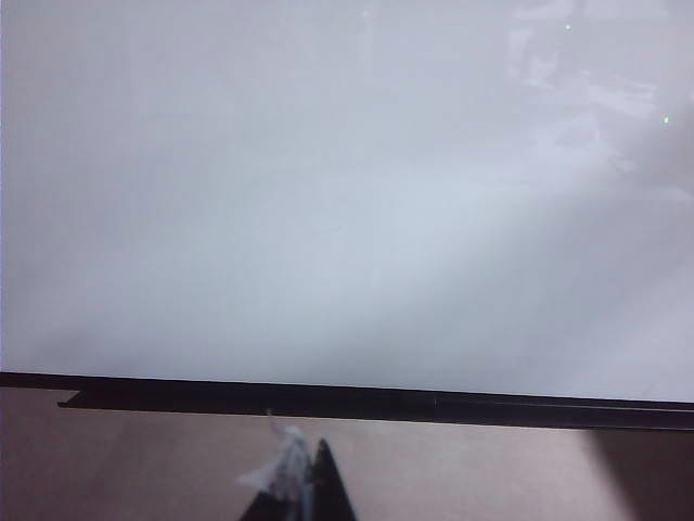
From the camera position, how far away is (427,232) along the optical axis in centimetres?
39.8

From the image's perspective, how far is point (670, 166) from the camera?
0.375 metres

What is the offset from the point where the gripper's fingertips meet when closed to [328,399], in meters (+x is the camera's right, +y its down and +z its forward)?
(-0.018, 0.093, 0.372)

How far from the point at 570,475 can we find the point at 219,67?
1.281m

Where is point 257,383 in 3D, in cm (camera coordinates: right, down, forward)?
(-9.5, 11.7, 47.5)

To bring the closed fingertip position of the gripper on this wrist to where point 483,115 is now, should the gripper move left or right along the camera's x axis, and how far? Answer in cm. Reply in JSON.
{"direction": "right", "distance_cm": 9.9}

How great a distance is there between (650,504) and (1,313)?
53.55 inches

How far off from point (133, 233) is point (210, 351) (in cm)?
12.8

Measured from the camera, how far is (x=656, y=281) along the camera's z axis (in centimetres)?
42.0

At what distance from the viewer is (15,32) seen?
34.5cm

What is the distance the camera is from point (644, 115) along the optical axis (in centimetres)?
35.5

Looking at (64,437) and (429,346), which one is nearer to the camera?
(429,346)

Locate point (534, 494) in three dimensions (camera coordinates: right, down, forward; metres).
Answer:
(0.425, 0.556, 1.184)

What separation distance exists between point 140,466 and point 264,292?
992 millimetres

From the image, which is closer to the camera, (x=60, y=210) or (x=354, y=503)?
(x=60, y=210)

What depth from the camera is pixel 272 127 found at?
369 millimetres

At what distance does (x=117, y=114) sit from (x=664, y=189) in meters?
0.419

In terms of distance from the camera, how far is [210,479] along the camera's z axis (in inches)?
46.07

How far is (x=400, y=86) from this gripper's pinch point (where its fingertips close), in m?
0.297

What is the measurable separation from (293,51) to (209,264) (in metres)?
0.185

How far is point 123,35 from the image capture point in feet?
1.129

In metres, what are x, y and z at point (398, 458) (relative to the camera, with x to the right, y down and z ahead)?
(0.108, 0.502, 1.259)

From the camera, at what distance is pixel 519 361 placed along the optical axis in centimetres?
45.3

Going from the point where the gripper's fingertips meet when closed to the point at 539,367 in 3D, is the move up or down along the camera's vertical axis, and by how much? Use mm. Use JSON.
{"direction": "down", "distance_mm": 59}

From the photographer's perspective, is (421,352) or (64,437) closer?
(421,352)
